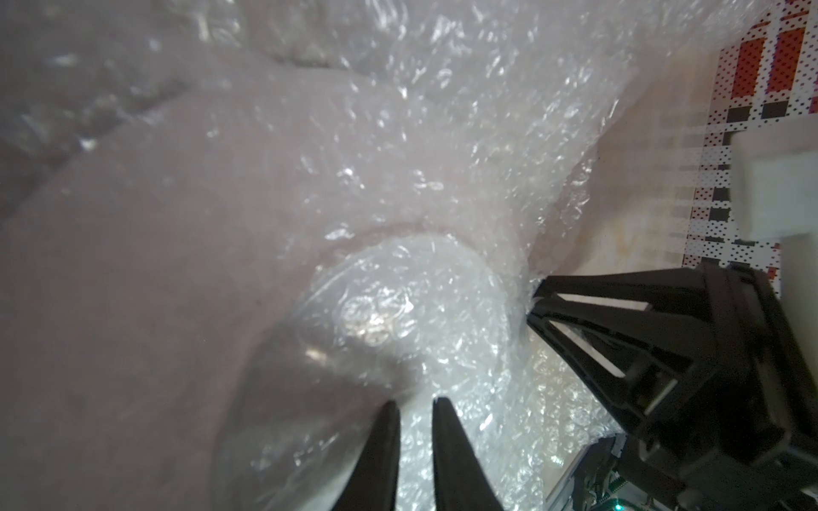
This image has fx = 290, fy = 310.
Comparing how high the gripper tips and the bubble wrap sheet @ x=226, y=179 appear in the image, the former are lower.
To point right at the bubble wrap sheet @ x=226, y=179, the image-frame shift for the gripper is up.
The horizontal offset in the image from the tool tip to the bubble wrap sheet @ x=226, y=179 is 4.4 centimetres left.
